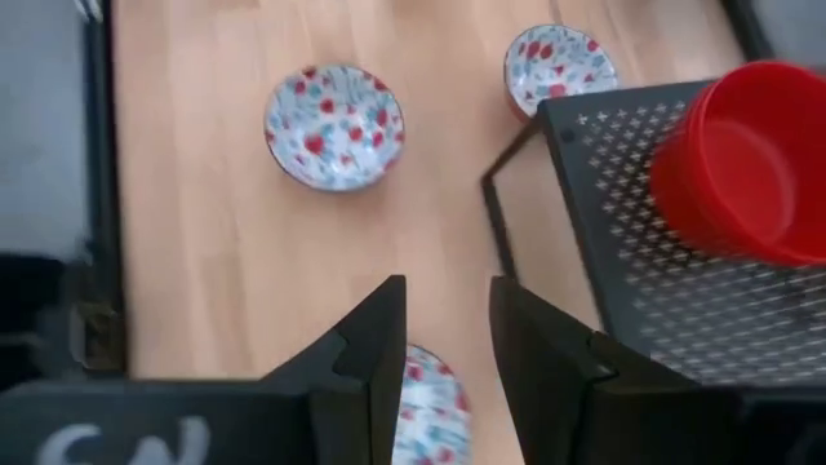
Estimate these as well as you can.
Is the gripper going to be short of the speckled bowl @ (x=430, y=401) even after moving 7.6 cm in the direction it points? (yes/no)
Yes

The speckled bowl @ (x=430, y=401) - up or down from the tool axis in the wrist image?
Head down to aim at the speckled bowl @ (x=430, y=401).

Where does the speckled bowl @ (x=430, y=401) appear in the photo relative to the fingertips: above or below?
The speckled bowl @ (x=430, y=401) appears below the fingertips in the photo.

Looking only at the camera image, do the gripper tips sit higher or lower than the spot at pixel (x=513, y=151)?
The gripper tips are lower in the camera image.

